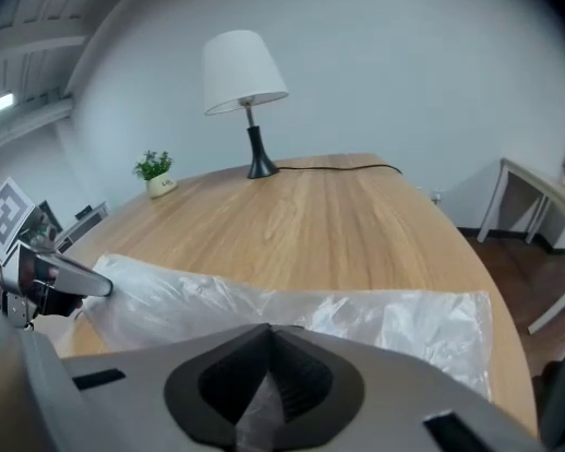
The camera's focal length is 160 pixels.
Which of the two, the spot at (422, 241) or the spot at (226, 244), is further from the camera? The spot at (226, 244).
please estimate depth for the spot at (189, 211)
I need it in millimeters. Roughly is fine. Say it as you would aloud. Three hundred thirty millimetres.
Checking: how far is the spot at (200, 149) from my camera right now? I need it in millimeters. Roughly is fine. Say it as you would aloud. One thousand one hundred one millimetres.
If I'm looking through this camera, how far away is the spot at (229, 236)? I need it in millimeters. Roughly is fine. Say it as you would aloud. Two hundred fourteen millimetres.
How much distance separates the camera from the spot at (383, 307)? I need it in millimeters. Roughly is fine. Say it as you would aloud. One hundred one millimetres.
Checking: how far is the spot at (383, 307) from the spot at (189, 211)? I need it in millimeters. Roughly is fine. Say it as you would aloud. Three hundred seventy-two millimetres.
